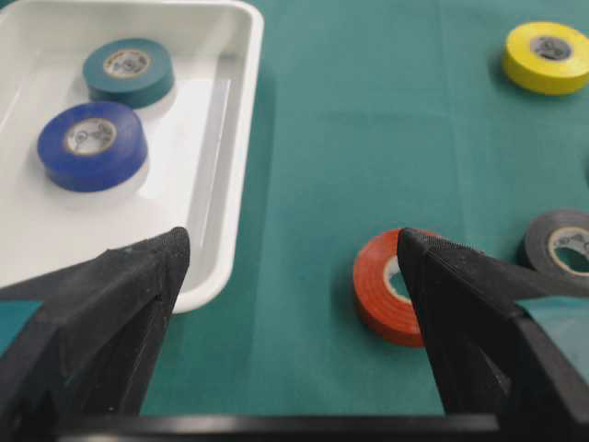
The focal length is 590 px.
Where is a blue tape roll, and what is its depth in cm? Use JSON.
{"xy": [93, 146], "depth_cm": 43.5}
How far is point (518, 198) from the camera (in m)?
0.417
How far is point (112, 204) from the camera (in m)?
0.415
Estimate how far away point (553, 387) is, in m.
0.089
